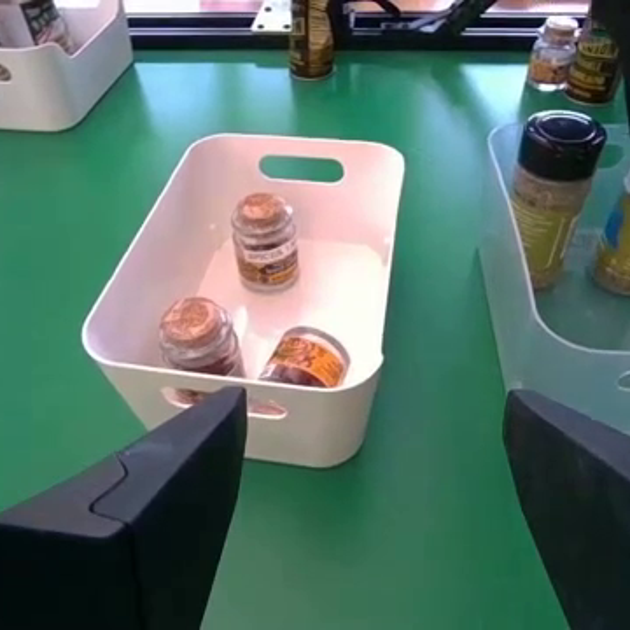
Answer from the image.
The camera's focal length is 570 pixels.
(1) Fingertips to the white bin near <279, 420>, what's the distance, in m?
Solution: 0.15 metres.
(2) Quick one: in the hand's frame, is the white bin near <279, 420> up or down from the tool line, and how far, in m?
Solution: Down 0.08 metres.
